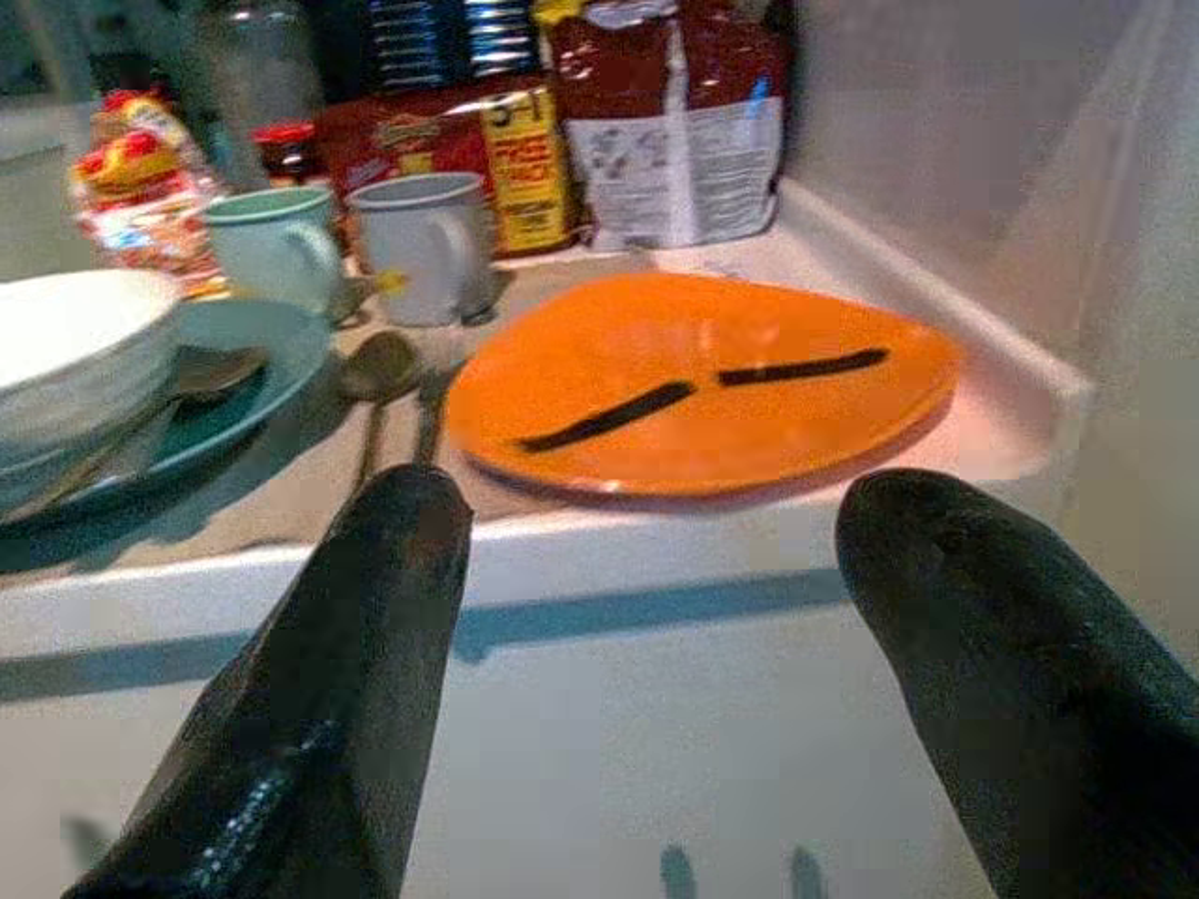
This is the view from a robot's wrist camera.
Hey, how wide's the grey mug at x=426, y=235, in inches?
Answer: About 2.9 inches.
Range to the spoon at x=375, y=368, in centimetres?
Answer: About 38.9 centimetres.
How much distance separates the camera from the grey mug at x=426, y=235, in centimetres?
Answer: About 42.9 centimetres.
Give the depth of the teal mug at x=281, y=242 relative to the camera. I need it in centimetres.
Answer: About 43.6 centimetres.
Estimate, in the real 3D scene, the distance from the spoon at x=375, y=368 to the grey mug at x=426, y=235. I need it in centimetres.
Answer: About 9.0 centimetres.
